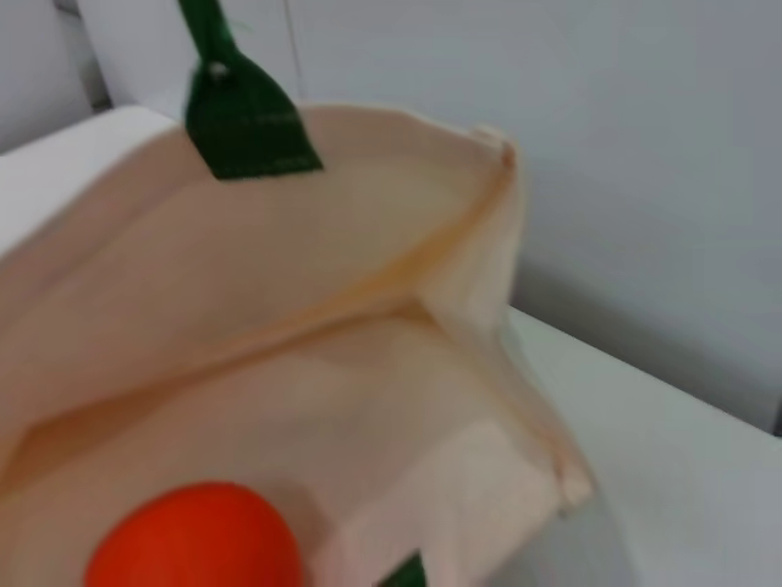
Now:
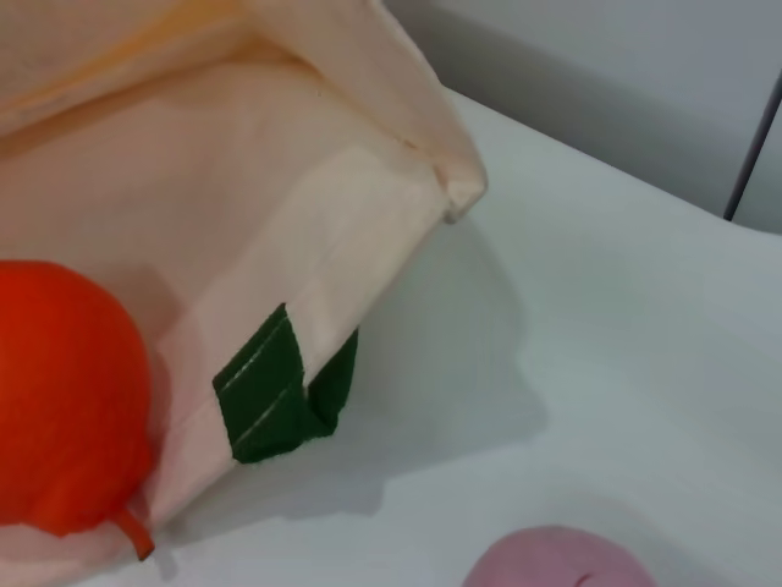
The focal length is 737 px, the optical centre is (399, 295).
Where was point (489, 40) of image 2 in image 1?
[564, 280]
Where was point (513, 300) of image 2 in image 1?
[595, 503]
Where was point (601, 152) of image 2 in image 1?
[665, 372]
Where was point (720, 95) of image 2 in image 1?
[761, 334]
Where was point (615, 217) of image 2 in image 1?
[679, 432]
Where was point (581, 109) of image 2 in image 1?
[644, 337]
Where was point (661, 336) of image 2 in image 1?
[724, 540]
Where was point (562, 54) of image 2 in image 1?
[626, 294]
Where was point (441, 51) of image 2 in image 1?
[524, 285]
